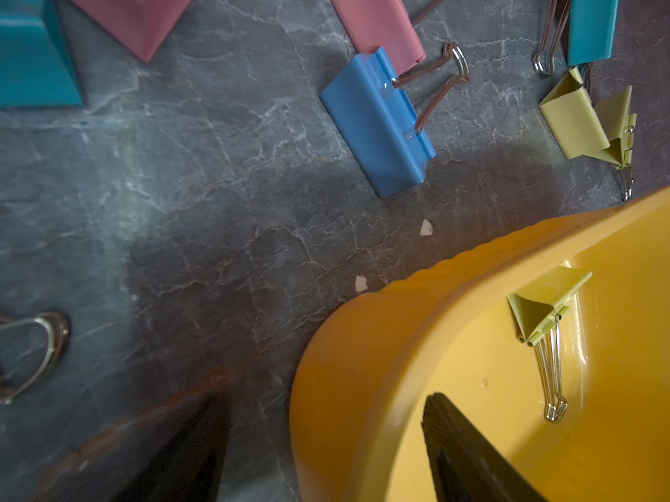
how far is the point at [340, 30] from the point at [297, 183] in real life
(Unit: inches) 2.8 inches
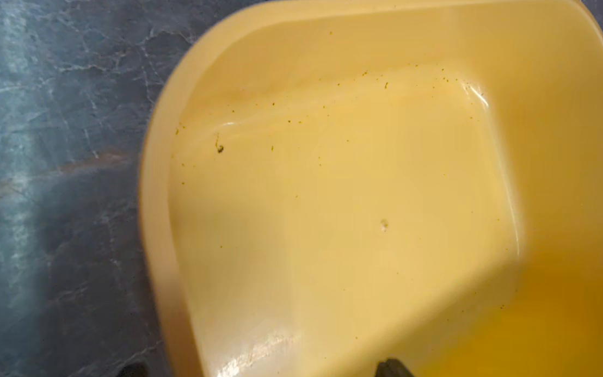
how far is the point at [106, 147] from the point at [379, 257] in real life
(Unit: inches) 5.4 inches
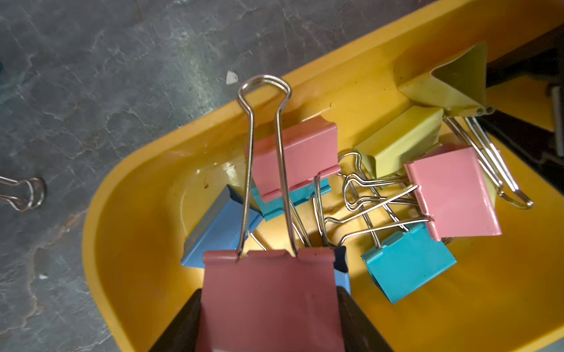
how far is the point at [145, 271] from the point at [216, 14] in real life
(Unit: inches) 6.2 inches
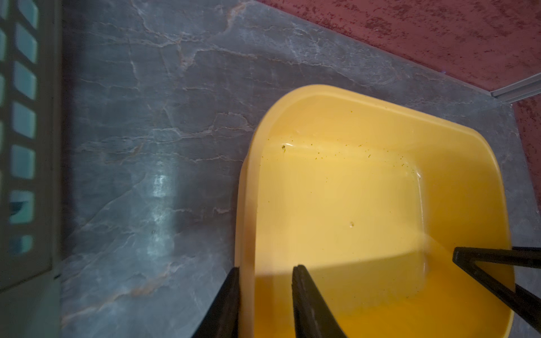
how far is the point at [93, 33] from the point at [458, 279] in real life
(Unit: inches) 15.4 inches
